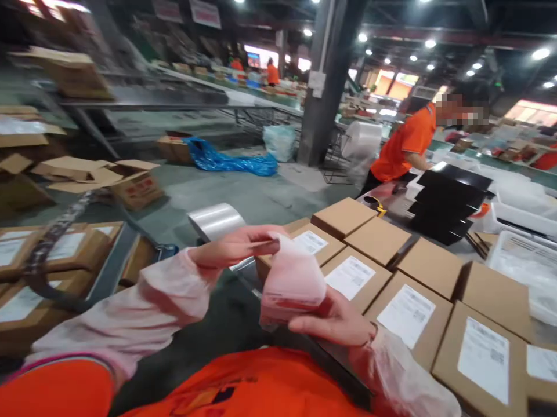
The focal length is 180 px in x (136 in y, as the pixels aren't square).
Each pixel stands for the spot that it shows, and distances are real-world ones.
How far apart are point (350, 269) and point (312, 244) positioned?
0.395 feet

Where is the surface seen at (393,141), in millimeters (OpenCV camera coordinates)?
(747, -586, 1078)

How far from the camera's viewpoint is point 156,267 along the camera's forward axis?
267 millimetres

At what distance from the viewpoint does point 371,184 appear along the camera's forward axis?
1.438m

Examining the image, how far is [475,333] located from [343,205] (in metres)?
0.502

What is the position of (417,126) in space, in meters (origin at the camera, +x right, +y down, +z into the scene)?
(0.782, -0.624, 0.912)

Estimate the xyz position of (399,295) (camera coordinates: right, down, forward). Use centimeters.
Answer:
(26.8, 25.8, 36.0)

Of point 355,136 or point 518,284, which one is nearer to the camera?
point 518,284

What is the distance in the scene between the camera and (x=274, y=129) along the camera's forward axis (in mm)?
2766

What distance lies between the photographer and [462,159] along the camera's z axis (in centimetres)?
129.3

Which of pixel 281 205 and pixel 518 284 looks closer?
pixel 518 284

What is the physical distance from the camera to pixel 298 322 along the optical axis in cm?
21.0

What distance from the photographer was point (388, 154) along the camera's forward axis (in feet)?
3.688

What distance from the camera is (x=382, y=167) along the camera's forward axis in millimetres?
1182

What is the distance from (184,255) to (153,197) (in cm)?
211.6

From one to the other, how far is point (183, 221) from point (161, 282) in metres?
1.556

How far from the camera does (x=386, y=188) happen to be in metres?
1.152

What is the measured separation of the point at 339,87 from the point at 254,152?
204.3cm

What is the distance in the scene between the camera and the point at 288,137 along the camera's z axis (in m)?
2.732

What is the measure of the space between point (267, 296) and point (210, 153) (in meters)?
2.903
